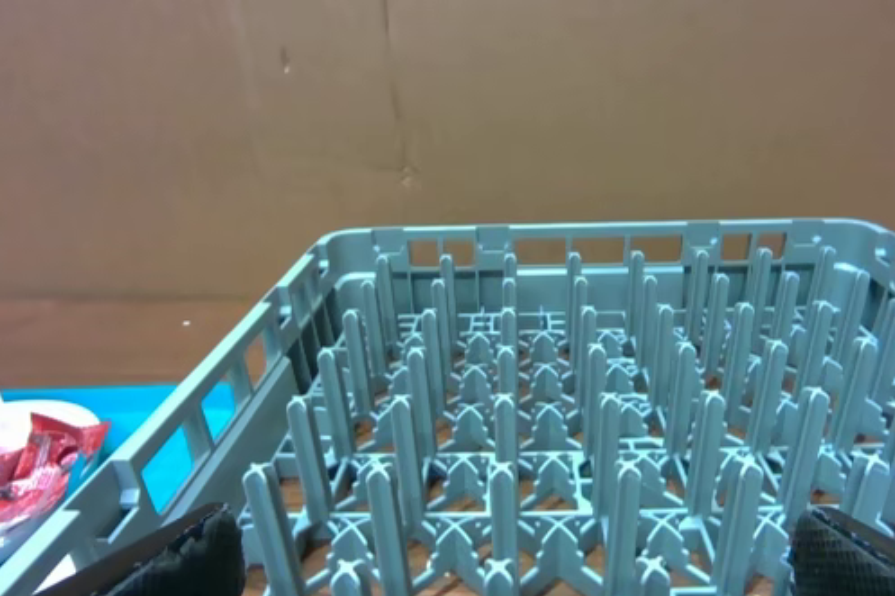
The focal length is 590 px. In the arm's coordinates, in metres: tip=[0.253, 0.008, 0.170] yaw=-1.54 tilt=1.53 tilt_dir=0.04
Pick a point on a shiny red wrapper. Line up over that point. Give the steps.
Shiny red wrapper: pixel (4, 492)
Spot straight below the gripper: below the image
Offset right in the image ≈ -0.289 m
Offset up in the image ≈ 0.170 m
Image right, in the arm's axes = (cos(yaw), sin(yaw)) = (cos(-1.54), sin(-1.54)) = (0.031, -1.000)
Image up, in the arm's axes = (-sin(yaw), cos(yaw)) = (1.000, 0.031)
Move = offset right × image right + offset up × image up = -0.289 × (0.031, -1.000) + 0.170 × (1.000, 0.031) = (0.161, 0.294) m
Goal = tip + move = (0.253, 0.008) + (0.161, 0.294) = (0.414, 0.302) m
Distance to move = √(0.161² + 0.294²) = 0.335 m
Lined up to begin with (within 0.02 m)? 0.335 ≥ 0.02, so no
